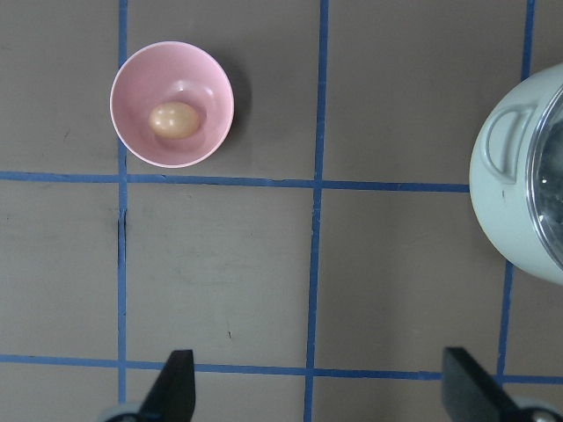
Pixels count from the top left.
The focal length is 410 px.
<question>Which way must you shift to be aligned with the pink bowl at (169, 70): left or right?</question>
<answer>Left</answer>
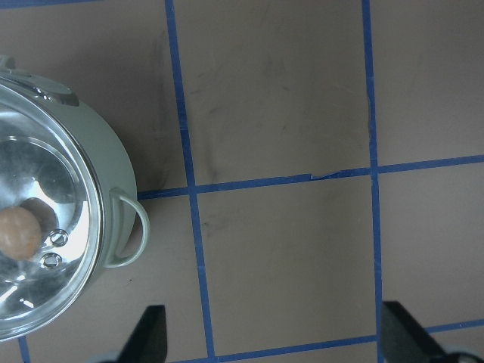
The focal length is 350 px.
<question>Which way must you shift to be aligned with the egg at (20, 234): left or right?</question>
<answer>Left</answer>
